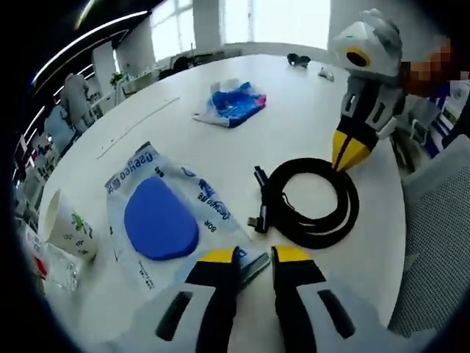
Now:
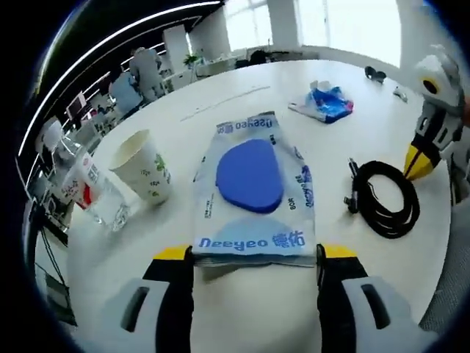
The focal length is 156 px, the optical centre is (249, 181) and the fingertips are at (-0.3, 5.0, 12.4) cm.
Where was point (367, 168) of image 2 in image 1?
[280, 173]
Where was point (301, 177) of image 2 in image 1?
[203, 194]
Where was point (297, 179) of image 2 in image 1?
[200, 198]
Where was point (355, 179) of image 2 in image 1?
[263, 191]
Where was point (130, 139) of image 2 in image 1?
[51, 202]
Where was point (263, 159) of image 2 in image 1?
[160, 197]
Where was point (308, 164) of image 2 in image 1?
[204, 177]
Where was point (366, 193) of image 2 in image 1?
[281, 202]
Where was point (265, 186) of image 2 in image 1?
[176, 225]
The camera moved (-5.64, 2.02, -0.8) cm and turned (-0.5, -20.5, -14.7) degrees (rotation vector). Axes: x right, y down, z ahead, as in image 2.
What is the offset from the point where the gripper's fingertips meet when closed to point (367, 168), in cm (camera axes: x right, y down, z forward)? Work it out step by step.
Same point in image 1: (280, 173)
Lens distortion: too large to triangulate
Depth by eye ≈ 15.9 cm
Right of the camera ≈ 15.3 cm
Down from the camera ≈ -1.6 cm
Offset = (right, down, depth) - fingertips = (15.3, -1.6, 15.9) - (-0.3, 5.0, 12.4) = (15.6, -6.6, 3.5) cm
Is that point where the fingertips would close? no
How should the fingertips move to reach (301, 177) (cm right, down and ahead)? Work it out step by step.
Same point in image 1: (203, 194)
Lens distortion: too large to triangulate
Depth by eye ≈ 16.4 cm
Right of the camera ≈ 5.7 cm
Down from the camera ≈ -0.4 cm
Offset = (right, down, depth) - fingertips = (5.7, -0.4, 16.4) - (-0.3, 5.0, 12.4) = (6.0, -5.4, 4.0) cm
Is that point where the fingertips would close? no
